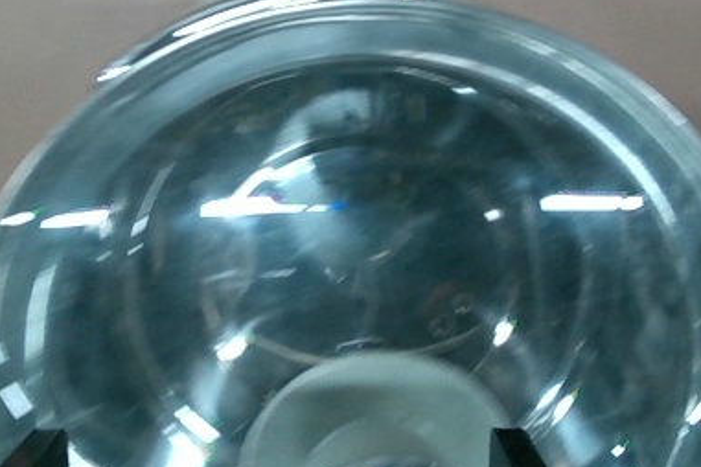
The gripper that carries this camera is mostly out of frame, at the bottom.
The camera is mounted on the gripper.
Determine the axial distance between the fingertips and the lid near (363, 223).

94 mm

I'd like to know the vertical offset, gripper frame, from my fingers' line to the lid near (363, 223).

37 mm up

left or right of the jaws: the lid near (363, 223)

Right

